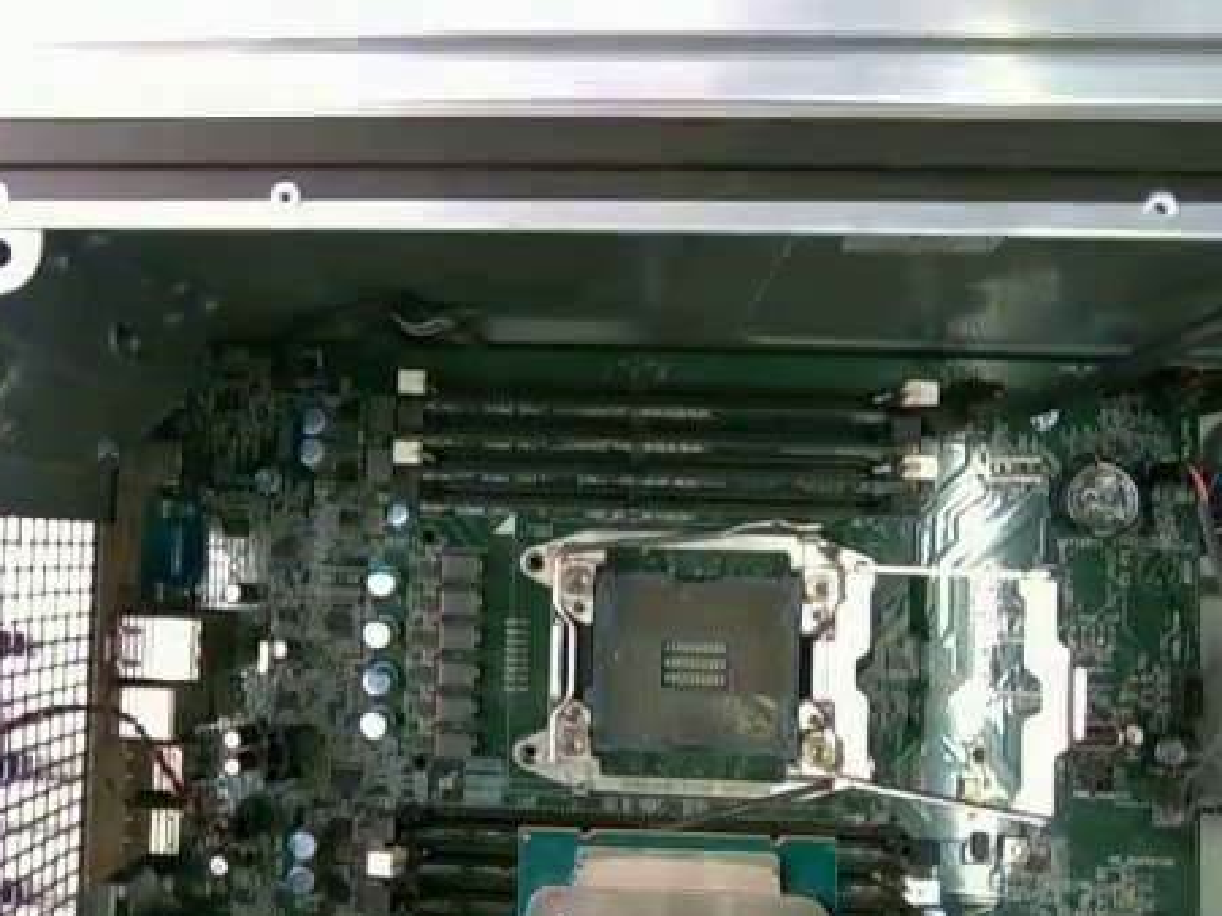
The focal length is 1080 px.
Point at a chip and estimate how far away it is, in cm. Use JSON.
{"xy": [697, 657], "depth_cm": 30.8}
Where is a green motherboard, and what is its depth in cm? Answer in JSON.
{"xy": [388, 502], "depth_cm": 31.5}
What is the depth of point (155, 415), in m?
0.269
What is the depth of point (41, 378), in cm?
20.8
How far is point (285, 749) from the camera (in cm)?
31.2
